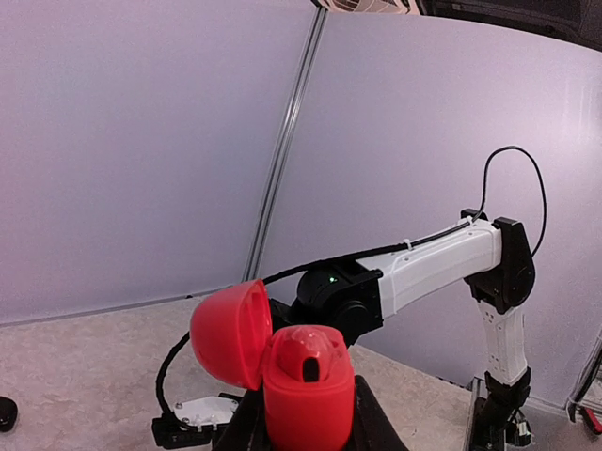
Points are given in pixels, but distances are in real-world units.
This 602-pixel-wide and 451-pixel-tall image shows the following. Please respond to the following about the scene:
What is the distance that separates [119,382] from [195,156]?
0.52 m

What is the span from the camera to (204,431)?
256mm

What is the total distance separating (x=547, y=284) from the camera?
0.64 m

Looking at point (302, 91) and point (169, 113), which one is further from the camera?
point (302, 91)

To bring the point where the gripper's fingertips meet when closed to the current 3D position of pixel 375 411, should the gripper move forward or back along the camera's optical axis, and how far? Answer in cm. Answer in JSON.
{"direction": "back", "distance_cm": 2.7}

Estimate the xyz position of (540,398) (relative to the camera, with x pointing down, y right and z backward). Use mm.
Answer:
(444, 612, -619)

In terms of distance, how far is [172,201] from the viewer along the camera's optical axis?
2.390 ft

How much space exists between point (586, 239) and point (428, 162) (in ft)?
1.50

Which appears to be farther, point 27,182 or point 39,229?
point 39,229

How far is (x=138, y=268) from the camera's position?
693 mm

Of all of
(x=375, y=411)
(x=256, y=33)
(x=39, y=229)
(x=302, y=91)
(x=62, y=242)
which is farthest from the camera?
(x=302, y=91)

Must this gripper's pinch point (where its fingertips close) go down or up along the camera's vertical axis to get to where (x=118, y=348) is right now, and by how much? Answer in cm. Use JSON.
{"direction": "down", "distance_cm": 16.5}

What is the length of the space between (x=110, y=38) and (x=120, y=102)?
0.421ft

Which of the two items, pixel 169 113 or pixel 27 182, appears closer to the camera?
pixel 27 182

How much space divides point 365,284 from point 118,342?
47.5 centimetres

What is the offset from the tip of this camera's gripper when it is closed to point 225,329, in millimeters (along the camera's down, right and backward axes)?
(-29, -17, 28)

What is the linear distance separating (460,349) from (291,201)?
64.0cm

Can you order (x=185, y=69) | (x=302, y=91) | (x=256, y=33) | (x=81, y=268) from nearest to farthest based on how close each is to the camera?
(x=81, y=268) → (x=185, y=69) → (x=256, y=33) → (x=302, y=91)

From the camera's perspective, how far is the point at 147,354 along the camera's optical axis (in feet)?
1.69

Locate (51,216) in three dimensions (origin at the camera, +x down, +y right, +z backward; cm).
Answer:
(-1.8, -45.6, -48.4)

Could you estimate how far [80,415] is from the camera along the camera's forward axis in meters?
0.32

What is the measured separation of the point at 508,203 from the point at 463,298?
0.26m

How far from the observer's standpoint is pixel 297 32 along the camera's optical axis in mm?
899

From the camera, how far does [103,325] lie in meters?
0.55

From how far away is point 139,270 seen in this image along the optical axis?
69.7 centimetres

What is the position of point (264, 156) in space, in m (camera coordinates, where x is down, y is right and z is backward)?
(-0.205, -0.110, -0.960)

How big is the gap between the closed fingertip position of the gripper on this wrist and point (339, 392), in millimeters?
37
